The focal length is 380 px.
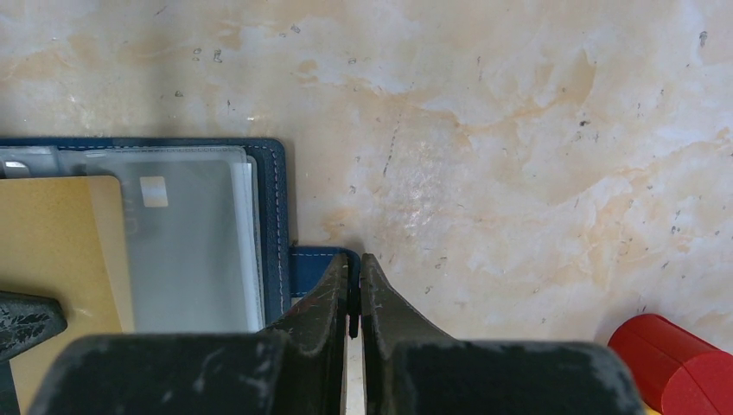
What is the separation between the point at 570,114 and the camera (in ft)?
0.502

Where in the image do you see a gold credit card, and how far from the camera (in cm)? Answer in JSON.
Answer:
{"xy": [60, 246], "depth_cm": 12.7}

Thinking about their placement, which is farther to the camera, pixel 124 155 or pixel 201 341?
pixel 124 155

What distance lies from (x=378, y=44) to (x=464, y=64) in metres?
0.034

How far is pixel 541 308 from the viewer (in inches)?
6.84

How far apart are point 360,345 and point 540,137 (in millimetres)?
110

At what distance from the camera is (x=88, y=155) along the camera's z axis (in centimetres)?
12.7

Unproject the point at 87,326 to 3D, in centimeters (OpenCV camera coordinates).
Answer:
(-10.2, 4.2, 13.5)

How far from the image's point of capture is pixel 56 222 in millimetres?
125

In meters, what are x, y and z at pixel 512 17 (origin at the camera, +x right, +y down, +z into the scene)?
(0.055, -0.073, 0.140)

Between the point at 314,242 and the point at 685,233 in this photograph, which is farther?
the point at 685,233

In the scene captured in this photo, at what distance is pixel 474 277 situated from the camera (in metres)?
0.164

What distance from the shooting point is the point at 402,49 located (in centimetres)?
13.7

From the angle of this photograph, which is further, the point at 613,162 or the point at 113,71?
the point at 613,162

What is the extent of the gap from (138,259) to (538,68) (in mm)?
169

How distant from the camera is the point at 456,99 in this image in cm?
14.5

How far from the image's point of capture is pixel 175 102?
130 millimetres

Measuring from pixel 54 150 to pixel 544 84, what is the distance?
0.594 ft
